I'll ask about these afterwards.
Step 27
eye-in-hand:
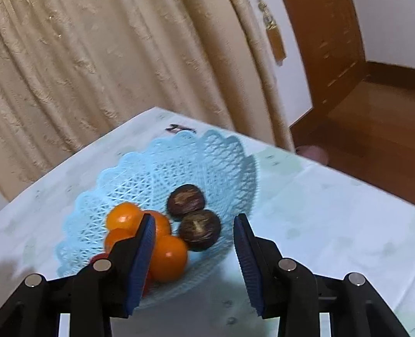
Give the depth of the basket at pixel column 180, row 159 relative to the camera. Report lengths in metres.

about 0.290 m

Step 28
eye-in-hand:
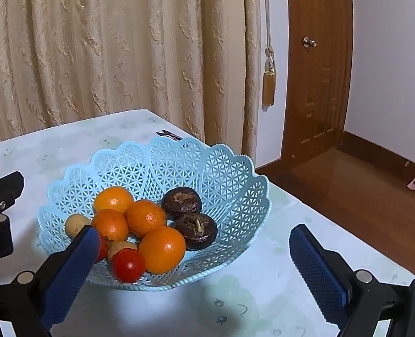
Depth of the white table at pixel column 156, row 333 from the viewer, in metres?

about 0.140 m

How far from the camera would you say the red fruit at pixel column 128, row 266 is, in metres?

about 0.154 m

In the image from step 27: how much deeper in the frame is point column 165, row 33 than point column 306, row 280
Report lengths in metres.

about 0.685 m

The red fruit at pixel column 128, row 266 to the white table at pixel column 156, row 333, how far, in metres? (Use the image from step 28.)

about 0.056 m

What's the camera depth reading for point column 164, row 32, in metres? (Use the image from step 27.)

about 0.751 m

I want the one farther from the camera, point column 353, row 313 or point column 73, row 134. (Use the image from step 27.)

point column 73, row 134

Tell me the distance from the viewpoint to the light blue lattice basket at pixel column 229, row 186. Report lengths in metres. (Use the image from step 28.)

about 0.260 m

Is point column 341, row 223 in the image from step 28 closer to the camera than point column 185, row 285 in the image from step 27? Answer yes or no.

no

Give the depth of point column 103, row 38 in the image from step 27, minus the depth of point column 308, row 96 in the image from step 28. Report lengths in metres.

-0.877 m

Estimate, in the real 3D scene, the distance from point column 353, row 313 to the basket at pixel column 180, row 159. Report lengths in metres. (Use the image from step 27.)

about 0.256 m

